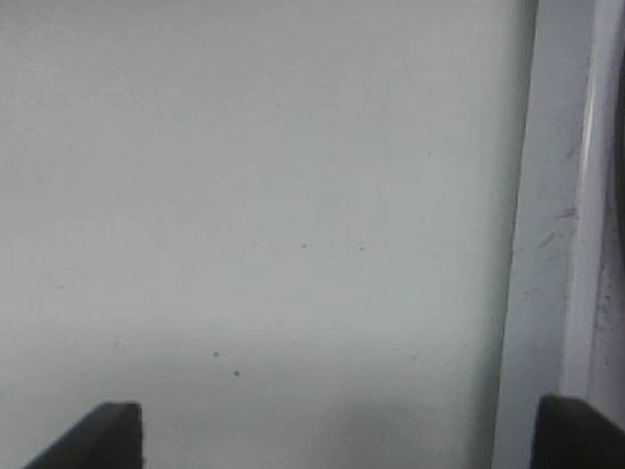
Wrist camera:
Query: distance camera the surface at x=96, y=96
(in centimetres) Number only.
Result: 21
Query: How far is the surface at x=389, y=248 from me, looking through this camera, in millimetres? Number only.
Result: 229
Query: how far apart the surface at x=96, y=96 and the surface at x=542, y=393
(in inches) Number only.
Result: 5
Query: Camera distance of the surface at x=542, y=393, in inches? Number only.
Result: 8
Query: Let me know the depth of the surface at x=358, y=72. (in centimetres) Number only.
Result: 23
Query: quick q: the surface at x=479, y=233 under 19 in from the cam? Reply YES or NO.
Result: YES
